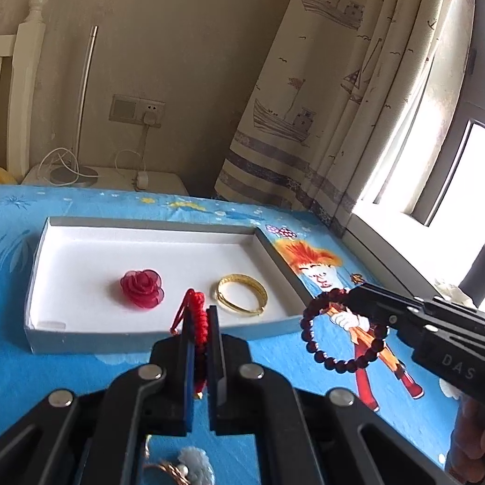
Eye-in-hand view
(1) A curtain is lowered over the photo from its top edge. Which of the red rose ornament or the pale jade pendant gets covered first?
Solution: the red rose ornament
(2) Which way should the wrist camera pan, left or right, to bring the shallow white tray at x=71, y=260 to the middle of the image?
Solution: left
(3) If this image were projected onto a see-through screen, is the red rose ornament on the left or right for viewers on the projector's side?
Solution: left
